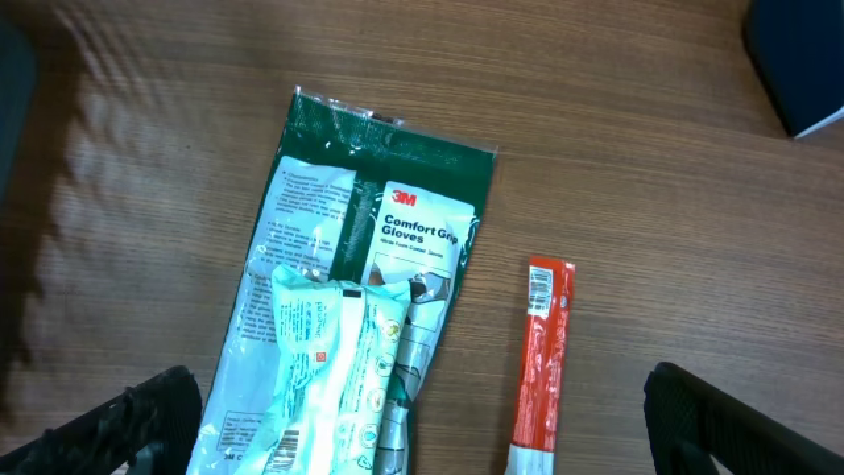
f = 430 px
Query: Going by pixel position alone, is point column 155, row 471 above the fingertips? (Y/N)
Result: N
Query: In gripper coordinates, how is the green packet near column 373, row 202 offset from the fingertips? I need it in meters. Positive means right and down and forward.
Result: [-0.031, 0.027, 0.183]
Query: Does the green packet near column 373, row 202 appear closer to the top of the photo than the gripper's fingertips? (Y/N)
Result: Y
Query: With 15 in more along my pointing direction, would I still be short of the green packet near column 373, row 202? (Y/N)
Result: N
